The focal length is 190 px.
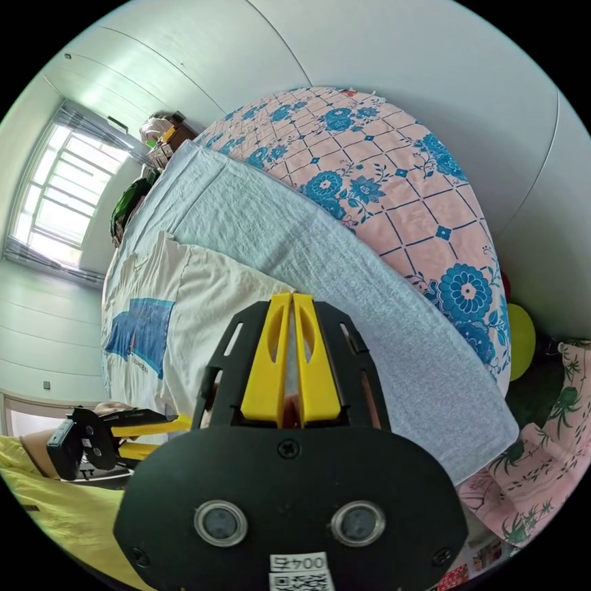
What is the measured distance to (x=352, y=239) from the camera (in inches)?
6.89

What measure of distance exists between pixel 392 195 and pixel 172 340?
37.7 cm

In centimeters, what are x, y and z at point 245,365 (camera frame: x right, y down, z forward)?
(-2.1, 2.8, 7.3)

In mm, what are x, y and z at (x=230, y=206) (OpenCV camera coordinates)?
(-108, -152, 294)

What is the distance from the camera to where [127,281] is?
495mm

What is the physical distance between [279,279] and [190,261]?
0.191 m

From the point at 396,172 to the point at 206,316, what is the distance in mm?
306

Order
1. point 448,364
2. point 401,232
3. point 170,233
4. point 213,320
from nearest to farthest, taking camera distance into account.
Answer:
point 448,364 < point 401,232 < point 213,320 < point 170,233

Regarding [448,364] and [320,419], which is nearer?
[320,419]

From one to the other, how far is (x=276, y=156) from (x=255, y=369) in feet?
1.133

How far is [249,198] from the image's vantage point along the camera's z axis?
27.5 centimetres

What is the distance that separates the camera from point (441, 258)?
141 millimetres

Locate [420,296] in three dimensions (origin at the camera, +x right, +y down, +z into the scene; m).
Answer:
(0.101, -0.001, 0.135)

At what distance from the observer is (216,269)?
0.266 m

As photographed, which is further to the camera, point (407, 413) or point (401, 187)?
point (401, 187)

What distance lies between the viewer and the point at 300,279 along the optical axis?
19.6 centimetres

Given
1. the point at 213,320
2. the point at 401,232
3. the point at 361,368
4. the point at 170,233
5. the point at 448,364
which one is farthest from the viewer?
the point at 170,233

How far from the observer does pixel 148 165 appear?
4.943 ft

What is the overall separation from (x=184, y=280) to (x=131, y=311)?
0.308 metres

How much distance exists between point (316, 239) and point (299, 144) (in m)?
0.209

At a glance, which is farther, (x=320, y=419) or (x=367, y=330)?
(x=367, y=330)

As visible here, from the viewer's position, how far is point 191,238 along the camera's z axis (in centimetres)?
32.8

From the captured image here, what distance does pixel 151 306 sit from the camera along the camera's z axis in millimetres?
355
